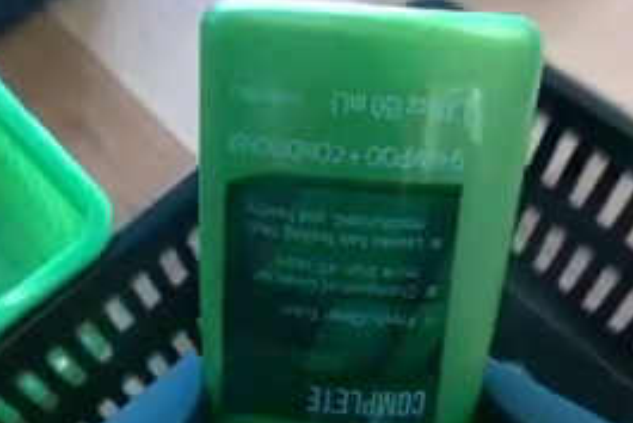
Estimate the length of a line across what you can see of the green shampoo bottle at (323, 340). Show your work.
Real size ≈ 3.2 cm
Endpoints: (206, 340), (488, 340)
Size in pixels = 488 - 206 = 282 px
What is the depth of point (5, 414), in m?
0.14
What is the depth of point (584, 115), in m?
0.14
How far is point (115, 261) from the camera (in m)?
0.14
